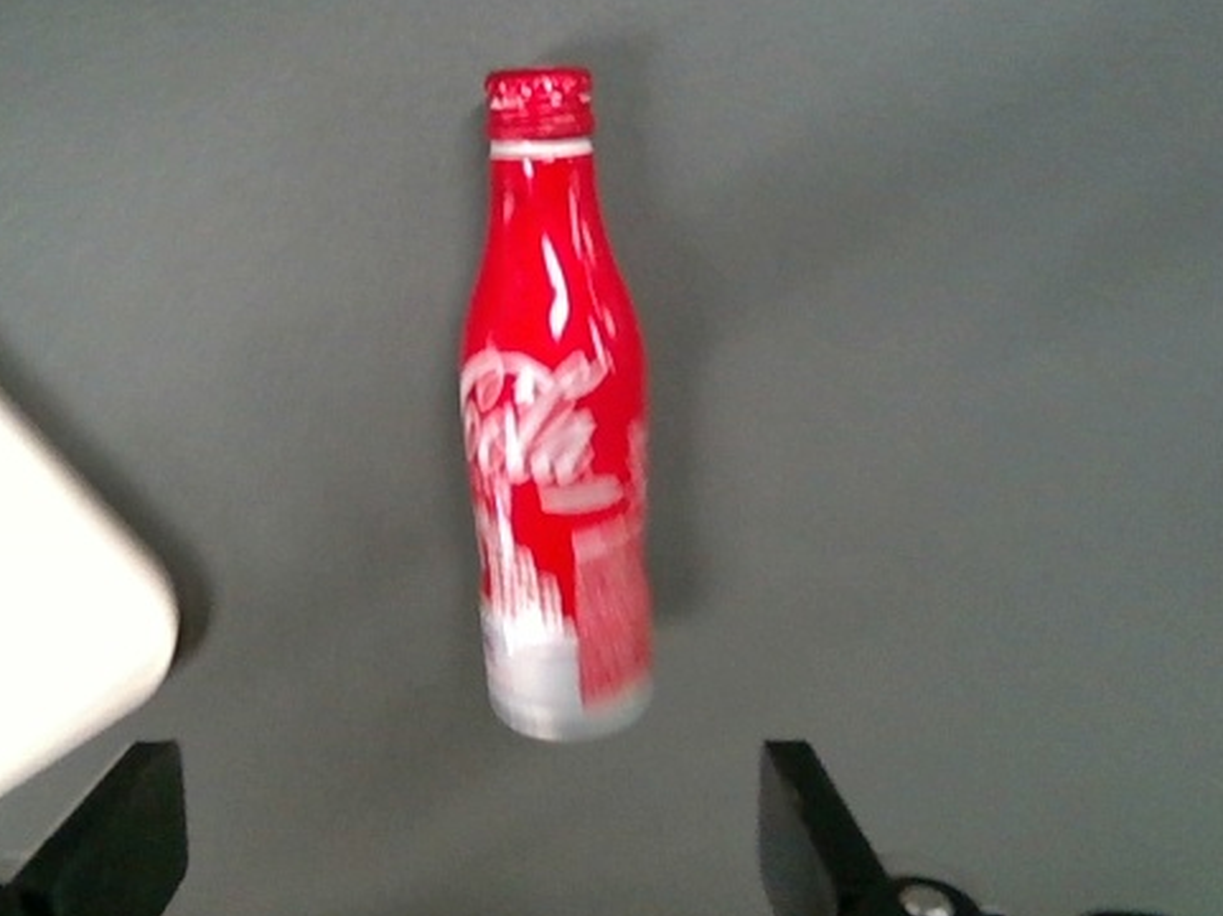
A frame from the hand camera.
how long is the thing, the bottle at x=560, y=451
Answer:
I'd put the bottle at x=560, y=451 at 18.8 centimeters.
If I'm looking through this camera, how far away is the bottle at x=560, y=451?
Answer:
Roughly 26.0 centimeters.
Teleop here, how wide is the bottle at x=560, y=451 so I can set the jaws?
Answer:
Close to 5.1 centimeters.
